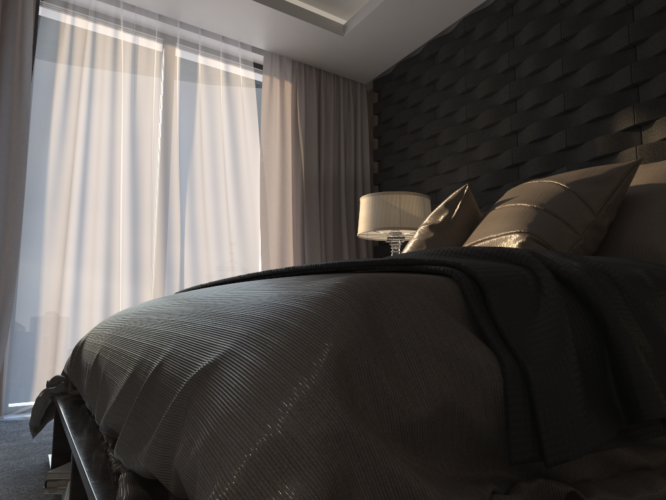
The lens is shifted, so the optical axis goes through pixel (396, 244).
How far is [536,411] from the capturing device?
65cm

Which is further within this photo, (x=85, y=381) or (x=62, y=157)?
(x=62, y=157)

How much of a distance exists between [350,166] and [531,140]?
1.85 m

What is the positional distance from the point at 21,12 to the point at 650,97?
3387 millimetres

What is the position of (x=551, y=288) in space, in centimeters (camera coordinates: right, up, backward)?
(21, -6, -76)

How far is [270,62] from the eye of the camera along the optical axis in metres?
4.32

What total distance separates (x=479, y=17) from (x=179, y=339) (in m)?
3.41

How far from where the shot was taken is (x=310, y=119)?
447 centimetres

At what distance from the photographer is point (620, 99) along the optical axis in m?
2.76

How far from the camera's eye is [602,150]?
9.18 ft

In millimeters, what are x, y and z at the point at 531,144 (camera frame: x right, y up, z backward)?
(770, 567, -3243)

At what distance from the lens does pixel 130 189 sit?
3583 millimetres

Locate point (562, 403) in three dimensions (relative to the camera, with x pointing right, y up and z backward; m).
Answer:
(0.19, -0.19, -0.67)

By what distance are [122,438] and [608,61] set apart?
107 inches

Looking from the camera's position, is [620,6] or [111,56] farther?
[111,56]

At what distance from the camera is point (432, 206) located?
13.0 feet

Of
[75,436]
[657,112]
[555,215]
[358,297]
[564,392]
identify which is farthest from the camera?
[657,112]

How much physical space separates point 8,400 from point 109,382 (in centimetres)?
252

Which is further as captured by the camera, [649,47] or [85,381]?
[649,47]

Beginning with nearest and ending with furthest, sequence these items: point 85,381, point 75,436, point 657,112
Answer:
point 75,436 → point 85,381 → point 657,112

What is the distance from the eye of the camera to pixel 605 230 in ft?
6.02

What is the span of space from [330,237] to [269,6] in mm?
1686

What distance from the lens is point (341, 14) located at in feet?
13.5
